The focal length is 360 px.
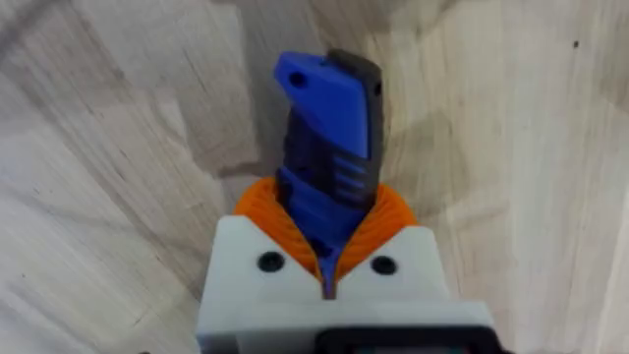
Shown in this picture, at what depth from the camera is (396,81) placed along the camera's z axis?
0.19 metres

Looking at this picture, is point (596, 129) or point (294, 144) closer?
point (294, 144)

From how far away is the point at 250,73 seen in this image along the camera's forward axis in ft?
0.58

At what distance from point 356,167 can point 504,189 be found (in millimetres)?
143

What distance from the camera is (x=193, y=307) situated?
256 millimetres

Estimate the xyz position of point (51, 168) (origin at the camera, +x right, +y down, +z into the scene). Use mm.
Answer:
(-138, -2, 185)

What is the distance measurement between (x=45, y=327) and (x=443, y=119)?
29.2 centimetres

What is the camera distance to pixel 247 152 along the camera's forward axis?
200 millimetres

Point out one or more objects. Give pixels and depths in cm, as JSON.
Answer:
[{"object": "screwdriver", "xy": [329, 128], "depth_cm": 15.9}]

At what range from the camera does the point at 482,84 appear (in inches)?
8.01

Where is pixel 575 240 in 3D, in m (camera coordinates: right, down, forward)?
(0.210, 0.057, 0.294)

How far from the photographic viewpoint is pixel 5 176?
18.3 cm

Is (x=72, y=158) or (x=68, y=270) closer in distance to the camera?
(x=72, y=158)

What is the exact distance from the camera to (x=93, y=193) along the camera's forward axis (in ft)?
0.64

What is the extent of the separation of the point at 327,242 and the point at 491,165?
13.2 cm

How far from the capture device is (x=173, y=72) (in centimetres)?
17.1

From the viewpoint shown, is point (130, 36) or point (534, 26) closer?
point (130, 36)

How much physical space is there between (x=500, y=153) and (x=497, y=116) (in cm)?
2.8
